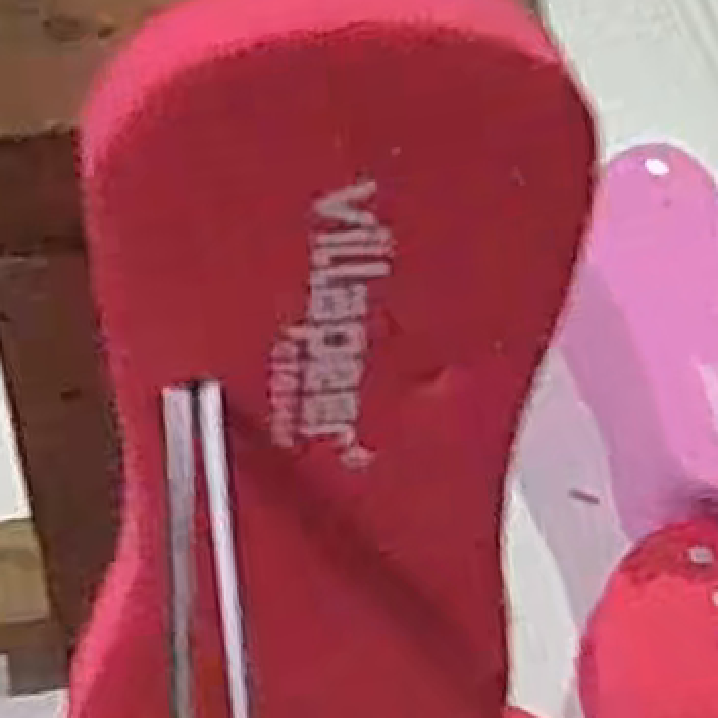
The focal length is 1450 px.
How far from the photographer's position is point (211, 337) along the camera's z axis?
9.09 inches

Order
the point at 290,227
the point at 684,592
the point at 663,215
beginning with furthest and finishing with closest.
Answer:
the point at 663,215
the point at 684,592
the point at 290,227

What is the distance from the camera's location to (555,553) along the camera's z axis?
2.766ft

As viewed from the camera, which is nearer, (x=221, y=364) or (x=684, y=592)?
(x=221, y=364)

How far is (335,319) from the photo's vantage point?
23.2cm

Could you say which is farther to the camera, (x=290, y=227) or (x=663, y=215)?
(x=663, y=215)

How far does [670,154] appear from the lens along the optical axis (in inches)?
35.67

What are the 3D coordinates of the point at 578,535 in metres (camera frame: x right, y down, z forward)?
(0.126, 0.102, 0.849)

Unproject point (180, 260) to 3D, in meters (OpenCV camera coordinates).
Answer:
(-0.027, -0.015, 0.221)

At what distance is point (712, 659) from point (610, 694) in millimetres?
54

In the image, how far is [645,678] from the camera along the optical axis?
74.4 cm

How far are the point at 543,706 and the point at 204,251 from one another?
647 millimetres

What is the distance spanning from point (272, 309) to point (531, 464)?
2.080ft

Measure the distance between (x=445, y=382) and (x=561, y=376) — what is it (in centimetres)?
62.9

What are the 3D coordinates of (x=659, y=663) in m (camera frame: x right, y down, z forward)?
(0.152, 0.155, 0.747)

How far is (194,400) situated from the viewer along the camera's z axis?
0.24 meters

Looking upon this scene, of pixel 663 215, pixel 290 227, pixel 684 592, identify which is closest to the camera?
pixel 290 227

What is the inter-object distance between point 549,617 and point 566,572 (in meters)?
0.03

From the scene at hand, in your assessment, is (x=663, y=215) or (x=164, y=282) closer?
(x=164, y=282)

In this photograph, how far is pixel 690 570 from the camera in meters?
0.77

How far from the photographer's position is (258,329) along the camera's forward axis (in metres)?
0.23

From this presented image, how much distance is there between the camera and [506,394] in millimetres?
254

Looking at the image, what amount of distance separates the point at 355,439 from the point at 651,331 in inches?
22.35
